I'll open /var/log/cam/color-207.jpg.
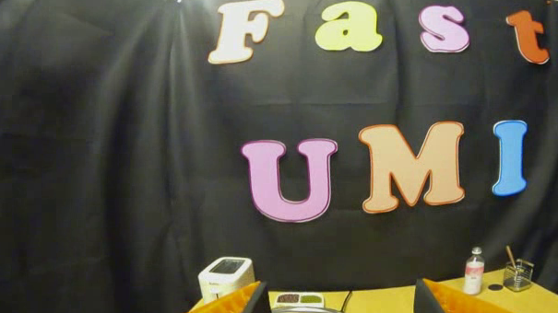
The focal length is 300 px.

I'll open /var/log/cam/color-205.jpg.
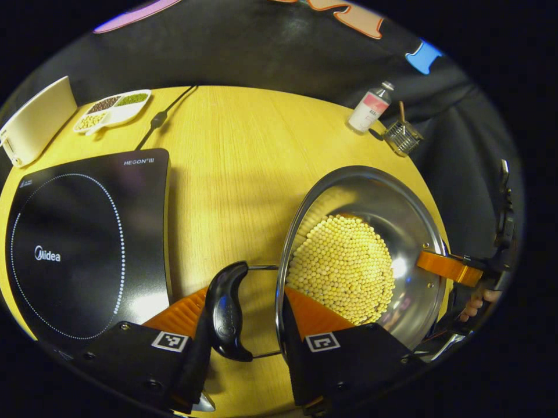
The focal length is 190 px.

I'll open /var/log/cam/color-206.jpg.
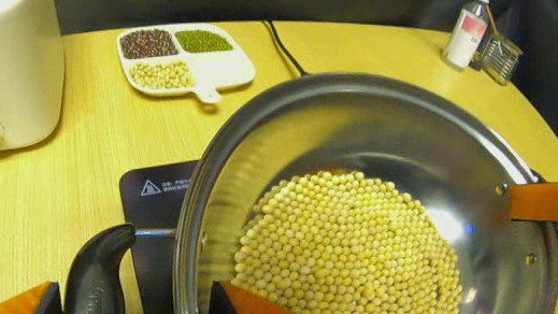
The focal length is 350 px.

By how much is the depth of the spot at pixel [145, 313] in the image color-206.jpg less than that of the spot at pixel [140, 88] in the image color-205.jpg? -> 83 millimetres
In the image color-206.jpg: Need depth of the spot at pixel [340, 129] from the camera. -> ~237 millimetres
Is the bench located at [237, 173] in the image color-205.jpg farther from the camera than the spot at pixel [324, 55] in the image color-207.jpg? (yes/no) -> no
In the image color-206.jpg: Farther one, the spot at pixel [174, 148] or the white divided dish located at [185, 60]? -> the white divided dish located at [185, 60]
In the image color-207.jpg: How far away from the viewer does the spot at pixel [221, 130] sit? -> ~989 millimetres
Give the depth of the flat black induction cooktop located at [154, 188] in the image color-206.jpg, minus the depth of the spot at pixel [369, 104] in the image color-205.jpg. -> -94 millimetres
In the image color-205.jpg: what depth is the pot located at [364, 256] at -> ~206 millimetres
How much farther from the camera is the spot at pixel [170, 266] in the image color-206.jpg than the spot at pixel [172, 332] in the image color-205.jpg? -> 125 millimetres
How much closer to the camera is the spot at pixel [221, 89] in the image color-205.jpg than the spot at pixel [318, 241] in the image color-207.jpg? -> 589 millimetres
